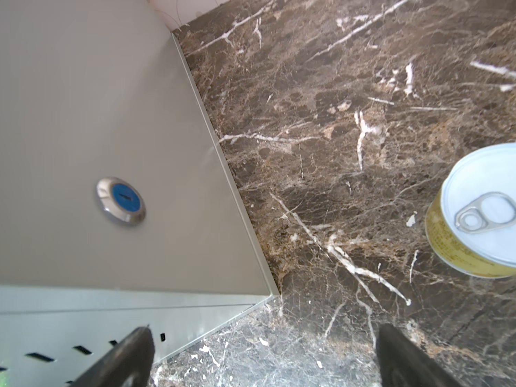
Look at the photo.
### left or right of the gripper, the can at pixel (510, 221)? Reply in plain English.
Right, judging by the image.

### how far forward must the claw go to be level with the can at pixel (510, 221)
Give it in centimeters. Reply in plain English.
Approximately 5.9 cm.

